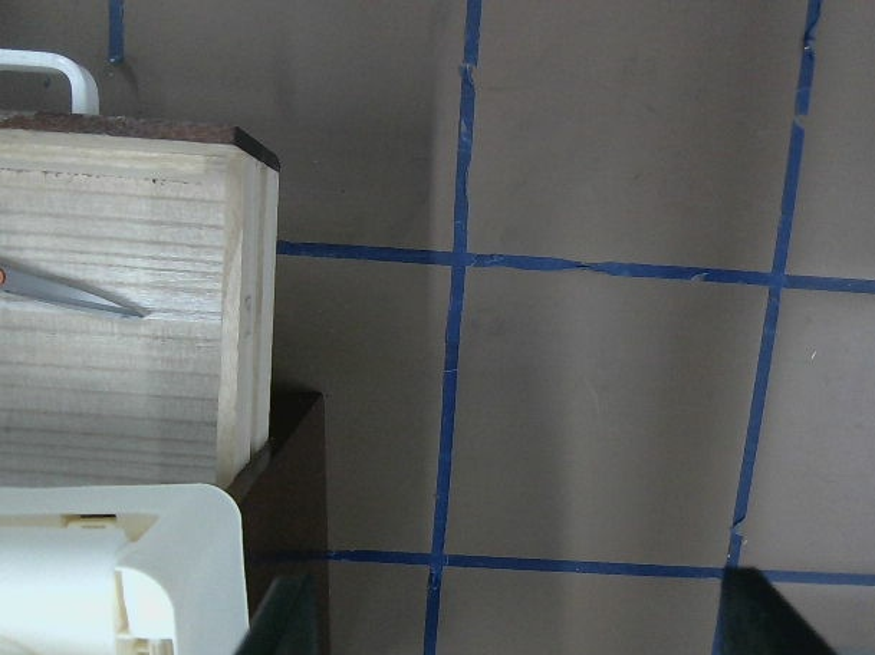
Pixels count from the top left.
**how far left right up down to get on the scissors @ (17, 280)**
left: 25.9 centimetres, up: 7.0 centimetres

**How much distance separates the camera from the scissors @ (17, 280)?**
about 36.9 centimetres

